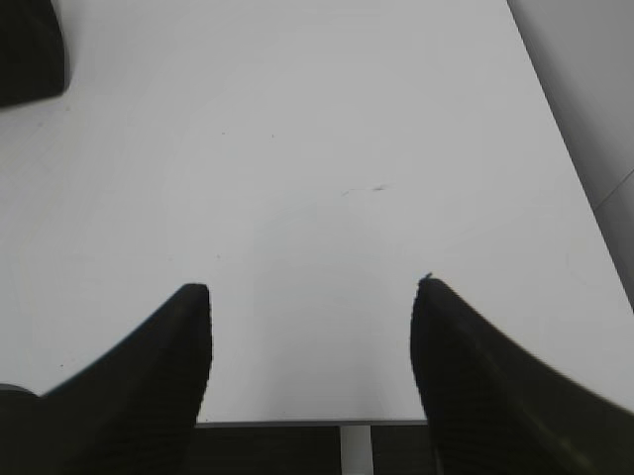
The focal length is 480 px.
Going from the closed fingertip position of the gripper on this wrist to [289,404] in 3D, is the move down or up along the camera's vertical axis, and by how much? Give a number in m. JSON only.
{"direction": "down", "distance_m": 0.089}

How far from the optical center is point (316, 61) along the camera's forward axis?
1.540ft

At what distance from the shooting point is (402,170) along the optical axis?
0.404m

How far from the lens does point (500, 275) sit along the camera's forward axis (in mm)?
358

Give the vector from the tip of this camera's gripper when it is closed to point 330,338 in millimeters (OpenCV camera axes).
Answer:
(9, 54, 203)

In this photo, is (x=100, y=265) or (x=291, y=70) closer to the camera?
(x=100, y=265)

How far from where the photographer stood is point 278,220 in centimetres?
37.1

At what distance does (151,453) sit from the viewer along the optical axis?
79mm

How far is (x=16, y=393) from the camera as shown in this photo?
0.967 ft

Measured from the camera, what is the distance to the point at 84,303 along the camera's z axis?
1.076 ft

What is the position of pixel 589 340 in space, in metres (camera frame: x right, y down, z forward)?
(0.186, 0.083, 0.336)

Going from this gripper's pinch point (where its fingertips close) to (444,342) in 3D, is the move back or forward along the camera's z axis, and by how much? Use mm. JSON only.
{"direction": "back", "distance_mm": 24}

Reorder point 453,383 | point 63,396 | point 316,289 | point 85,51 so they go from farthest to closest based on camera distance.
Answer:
point 85,51 → point 316,289 → point 453,383 → point 63,396

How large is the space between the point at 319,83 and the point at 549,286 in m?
0.261

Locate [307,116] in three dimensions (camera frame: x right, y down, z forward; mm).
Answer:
(-10, -92, 431)

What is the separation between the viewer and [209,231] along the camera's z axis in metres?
0.362

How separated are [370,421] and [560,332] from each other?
14.7 cm

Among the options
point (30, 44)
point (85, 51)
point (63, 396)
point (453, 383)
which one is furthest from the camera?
point (85, 51)

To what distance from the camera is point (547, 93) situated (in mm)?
529

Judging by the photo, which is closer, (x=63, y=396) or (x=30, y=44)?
(x=63, y=396)

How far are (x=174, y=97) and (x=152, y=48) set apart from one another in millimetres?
70

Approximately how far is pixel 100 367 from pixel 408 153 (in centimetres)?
36.1

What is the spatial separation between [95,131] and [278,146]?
153 millimetres

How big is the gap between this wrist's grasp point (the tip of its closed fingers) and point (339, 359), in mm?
208

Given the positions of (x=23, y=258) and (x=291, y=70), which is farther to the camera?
(x=291, y=70)

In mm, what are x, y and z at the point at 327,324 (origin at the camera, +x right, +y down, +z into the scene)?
(6, 71, 330)

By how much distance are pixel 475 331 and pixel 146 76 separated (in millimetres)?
427
